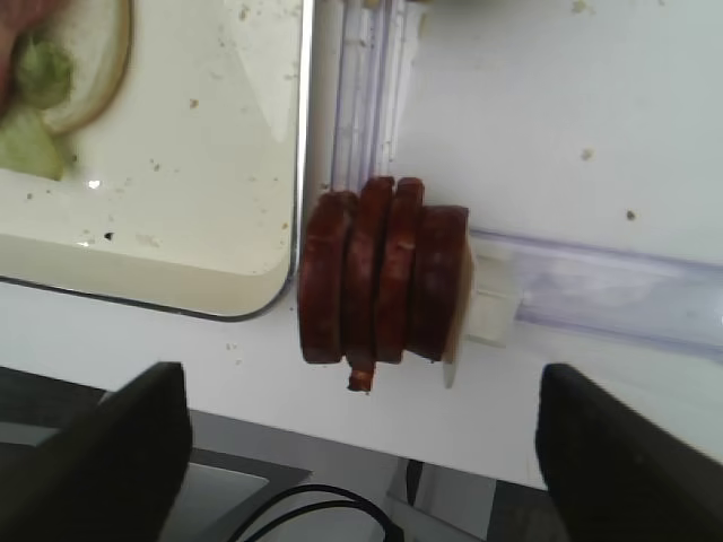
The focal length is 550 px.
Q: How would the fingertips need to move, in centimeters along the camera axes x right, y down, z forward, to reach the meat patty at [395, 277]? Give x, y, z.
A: [0.9, -2.7, 3.1]
